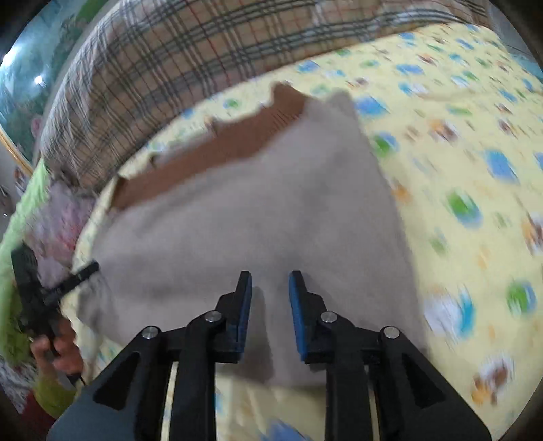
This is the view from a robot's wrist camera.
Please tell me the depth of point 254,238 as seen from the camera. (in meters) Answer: Estimated at 0.153 meters.
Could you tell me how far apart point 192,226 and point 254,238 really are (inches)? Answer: It comes to 2.7 inches.
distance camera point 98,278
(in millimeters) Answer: 237 millimeters from the camera.
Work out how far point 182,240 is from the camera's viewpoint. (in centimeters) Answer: 18.4 centimeters or so.
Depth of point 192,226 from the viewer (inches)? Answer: Close to 7.3 inches.
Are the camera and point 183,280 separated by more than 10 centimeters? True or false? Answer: true
